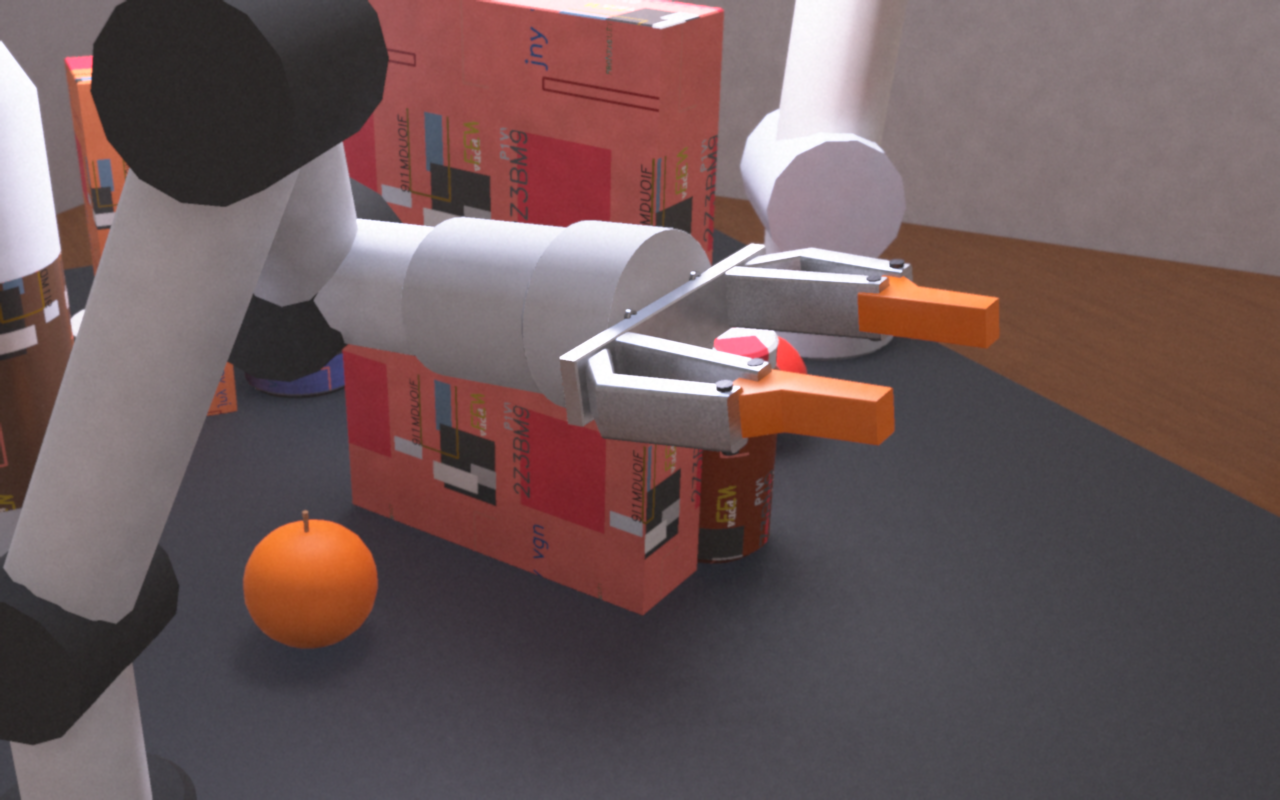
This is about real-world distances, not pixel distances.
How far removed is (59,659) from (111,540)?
1.68 inches

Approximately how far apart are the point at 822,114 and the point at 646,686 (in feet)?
1.46

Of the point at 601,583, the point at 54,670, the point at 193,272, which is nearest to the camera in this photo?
the point at 193,272

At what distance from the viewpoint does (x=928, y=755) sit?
62.2 centimetres

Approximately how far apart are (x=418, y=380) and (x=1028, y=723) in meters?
0.34

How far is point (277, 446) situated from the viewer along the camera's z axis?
0.86 meters

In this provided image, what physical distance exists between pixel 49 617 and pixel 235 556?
0.966ft

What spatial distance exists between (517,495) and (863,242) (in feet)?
1.16

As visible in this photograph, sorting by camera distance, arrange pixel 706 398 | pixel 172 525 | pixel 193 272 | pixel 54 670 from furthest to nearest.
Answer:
pixel 172 525 → pixel 54 670 → pixel 193 272 → pixel 706 398

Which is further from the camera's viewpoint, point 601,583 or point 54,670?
point 601,583

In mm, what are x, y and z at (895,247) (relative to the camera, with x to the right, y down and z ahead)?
(700, -418, 4010)

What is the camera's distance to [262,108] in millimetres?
365

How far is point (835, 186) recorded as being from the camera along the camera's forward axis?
0.95 m

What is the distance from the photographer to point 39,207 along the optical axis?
67.8 cm

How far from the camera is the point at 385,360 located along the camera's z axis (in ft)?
2.46

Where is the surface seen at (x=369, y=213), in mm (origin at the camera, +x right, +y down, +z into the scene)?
(-96, -66, 522)

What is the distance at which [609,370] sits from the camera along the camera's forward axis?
0.39 m

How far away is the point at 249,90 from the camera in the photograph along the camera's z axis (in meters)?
0.36

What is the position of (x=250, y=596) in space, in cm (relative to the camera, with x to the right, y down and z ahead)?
(-17.6, 8.9, 66.0)

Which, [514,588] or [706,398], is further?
[514,588]

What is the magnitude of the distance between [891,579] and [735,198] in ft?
12.13

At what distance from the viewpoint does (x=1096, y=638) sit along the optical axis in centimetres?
70.5

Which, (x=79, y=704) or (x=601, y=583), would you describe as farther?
(x=601, y=583)
